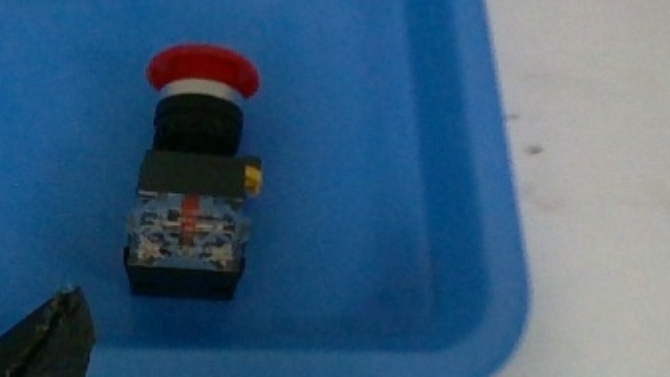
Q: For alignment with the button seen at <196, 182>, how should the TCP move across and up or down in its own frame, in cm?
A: Left: 4.8 cm / down: 6.3 cm.
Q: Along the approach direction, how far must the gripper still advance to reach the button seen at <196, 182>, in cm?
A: 12.3 cm.
